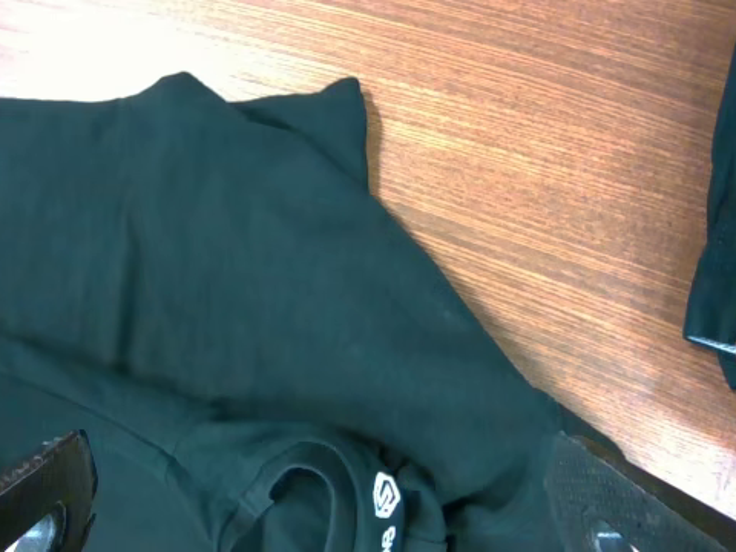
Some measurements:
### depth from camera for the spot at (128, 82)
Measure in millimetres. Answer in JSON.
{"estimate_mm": 349}

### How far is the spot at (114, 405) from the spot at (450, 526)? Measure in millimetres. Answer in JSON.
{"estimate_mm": 212}

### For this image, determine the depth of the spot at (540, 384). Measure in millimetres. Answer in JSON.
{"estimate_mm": 288}

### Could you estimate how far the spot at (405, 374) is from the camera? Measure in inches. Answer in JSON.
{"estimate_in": 11.2}

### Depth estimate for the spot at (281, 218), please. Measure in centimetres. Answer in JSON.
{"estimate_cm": 31.9}

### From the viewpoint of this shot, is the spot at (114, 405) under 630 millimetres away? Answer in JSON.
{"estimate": true}

